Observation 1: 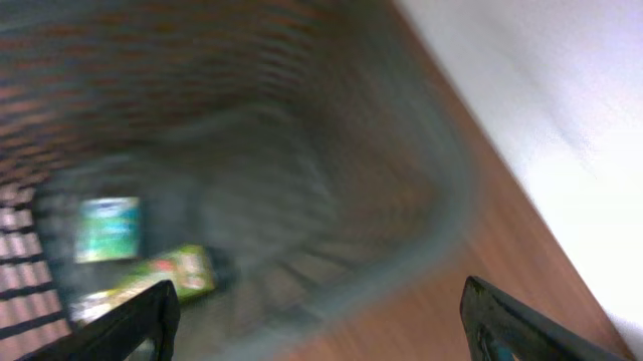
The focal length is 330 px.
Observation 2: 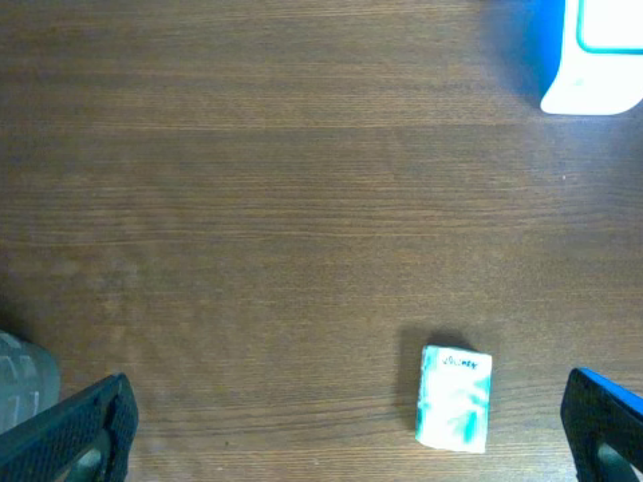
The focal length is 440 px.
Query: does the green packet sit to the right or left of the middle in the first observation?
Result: left
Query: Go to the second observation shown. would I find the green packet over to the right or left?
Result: right
